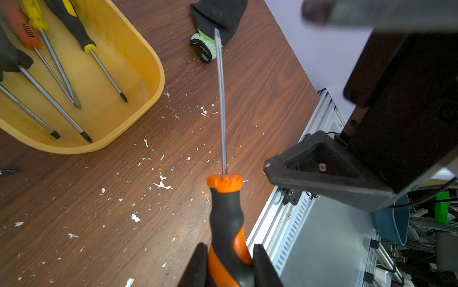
<question>In image coordinates where y increases downward, which object has the bigger y value: the orange-and-black screwdriver at pixel (231, 269) or the thin screwdriver at pixel (62, 8)?
Options: the thin screwdriver | the orange-and-black screwdriver</question>
<answer>the orange-and-black screwdriver</answer>
<question>A robot must reject the incorrect claim about distance to the camera. Which does it reject: the thin screwdriver at pixel (62, 8) is nearer or the orange-and-black screwdriver at pixel (231, 269) is nearer?
Options: the orange-and-black screwdriver is nearer | the thin screwdriver is nearer</question>
<answer>the thin screwdriver is nearer</answer>
<question>Sliding the orange-and-black screwdriver at pixel (231, 269) toward the thin screwdriver at pixel (62, 8)? Push it left or right, as the camera sees it?
Options: left | right</question>
<answer>left</answer>
<question>Would the thin screwdriver at pixel (62, 8) need a longer hook than the orange-and-black screwdriver at pixel (231, 269) to pull it in to the camera?
Options: no | yes</question>
<answer>yes</answer>
<question>After a horizontal flip of the image, would the thin screwdriver at pixel (62, 8) sit on the right side of the orange-and-black screwdriver at pixel (231, 269)?
Options: no | yes</question>
<answer>yes</answer>
